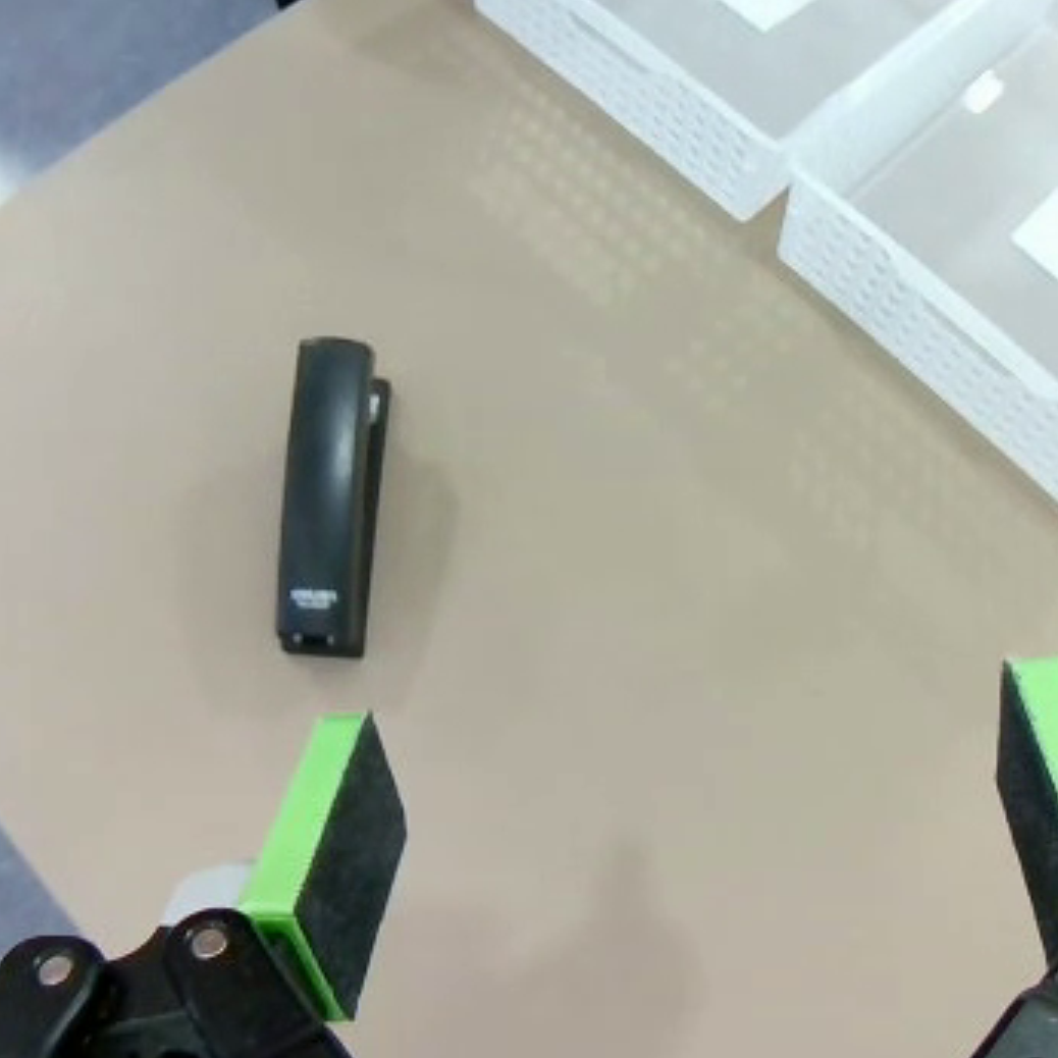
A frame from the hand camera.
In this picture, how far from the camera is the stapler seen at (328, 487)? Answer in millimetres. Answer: I'd say 397 millimetres.
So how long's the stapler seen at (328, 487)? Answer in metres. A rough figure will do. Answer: Probably 0.12 metres.
